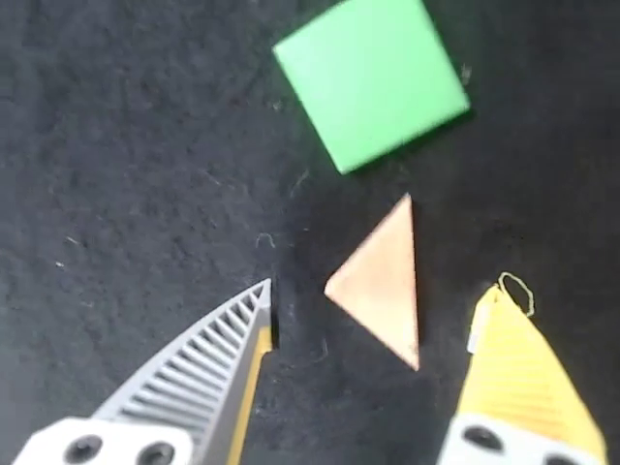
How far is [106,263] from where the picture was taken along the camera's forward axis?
148 mm

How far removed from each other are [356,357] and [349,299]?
0.02m

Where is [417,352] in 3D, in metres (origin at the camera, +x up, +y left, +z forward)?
(-0.036, -0.033, 0.133)

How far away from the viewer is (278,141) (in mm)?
126

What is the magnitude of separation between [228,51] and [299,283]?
0.07 metres

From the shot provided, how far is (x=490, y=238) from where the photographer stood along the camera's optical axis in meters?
0.12

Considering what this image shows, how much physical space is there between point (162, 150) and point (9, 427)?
0.14 m

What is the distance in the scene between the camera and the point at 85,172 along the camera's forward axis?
0.14 m

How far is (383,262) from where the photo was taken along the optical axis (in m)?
0.13

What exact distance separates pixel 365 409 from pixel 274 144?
89 millimetres

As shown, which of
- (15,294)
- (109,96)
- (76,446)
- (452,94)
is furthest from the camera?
(15,294)

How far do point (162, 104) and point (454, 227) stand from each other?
9.2 centimetres

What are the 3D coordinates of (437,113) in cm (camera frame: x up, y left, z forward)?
(3.1, -3.2, 11.2)

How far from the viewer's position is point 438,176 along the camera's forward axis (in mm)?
120

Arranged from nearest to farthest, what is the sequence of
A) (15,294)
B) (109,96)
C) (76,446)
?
1. (76,446)
2. (109,96)
3. (15,294)

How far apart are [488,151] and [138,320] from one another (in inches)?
4.84

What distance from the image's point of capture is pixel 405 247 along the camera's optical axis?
0.12 meters

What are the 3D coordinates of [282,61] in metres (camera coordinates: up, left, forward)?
(0.046, 0.007, 0.116)

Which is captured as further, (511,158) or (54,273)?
(54,273)

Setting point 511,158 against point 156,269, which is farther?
point 156,269

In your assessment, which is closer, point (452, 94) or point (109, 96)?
point (452, 94)

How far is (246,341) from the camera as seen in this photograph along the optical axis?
0.10 meters

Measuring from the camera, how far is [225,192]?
133 millimetres
